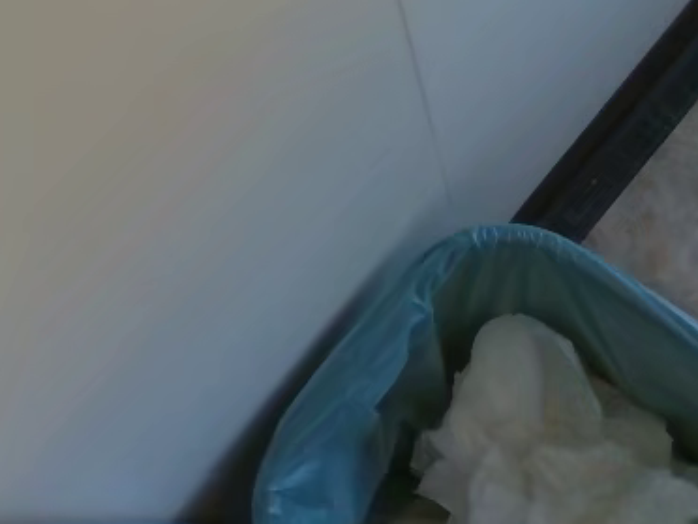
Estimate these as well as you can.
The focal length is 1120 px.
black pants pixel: not in view
the trash bin at (x=319, y=459) z-depth: 66.4 cm
